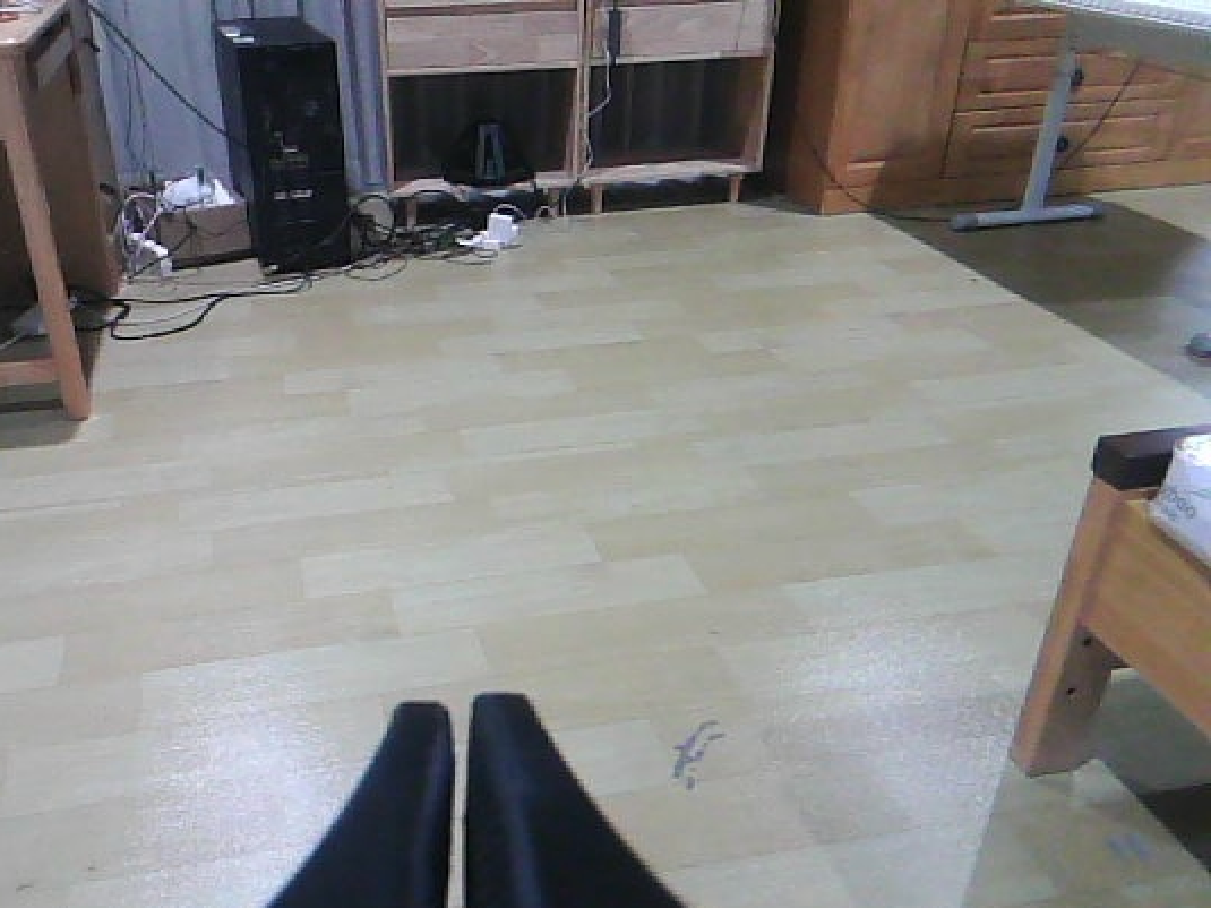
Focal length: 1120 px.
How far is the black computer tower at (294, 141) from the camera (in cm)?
291.0
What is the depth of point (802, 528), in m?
1.85
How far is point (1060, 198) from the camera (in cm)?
345.1
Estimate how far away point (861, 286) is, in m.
2.87
